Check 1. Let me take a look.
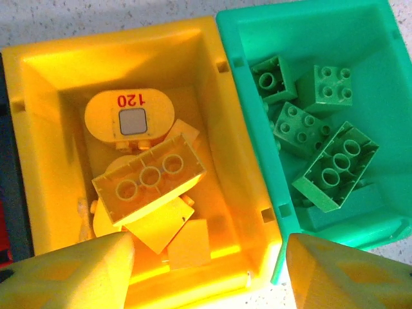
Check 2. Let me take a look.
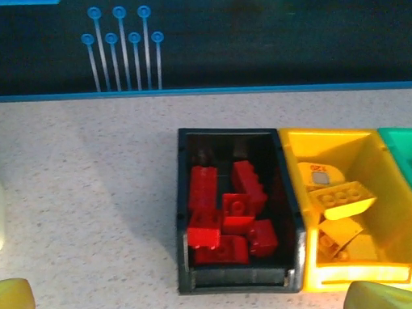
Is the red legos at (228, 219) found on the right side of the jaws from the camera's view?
yes
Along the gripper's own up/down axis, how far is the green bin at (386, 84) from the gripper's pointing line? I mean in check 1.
Jog 3.8 centimetres up.
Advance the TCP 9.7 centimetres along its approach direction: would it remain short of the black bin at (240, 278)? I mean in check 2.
yes
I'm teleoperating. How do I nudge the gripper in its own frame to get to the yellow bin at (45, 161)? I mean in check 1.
Looks like 8.8 centimetres to the left, 0.9 centimetres up and 4.8 centimetres forward.
